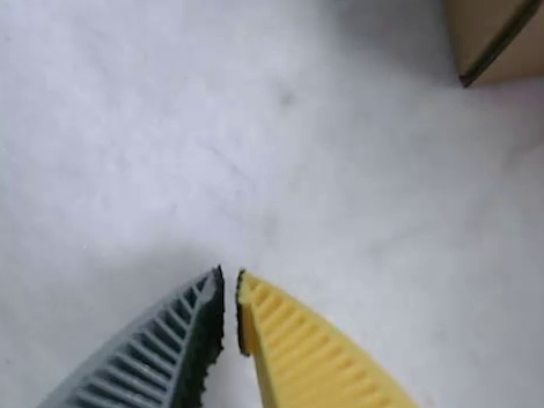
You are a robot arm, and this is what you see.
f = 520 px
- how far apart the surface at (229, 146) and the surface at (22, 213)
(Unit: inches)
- approx. 3.1 inches
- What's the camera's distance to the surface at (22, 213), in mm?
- approx. 188 millimetres
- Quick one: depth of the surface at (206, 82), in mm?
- approx. 187 millimetres
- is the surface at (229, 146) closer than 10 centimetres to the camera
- no
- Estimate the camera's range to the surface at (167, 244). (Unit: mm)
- approx. 180 millimetres
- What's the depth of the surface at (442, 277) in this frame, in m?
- approx. 0.168 metres
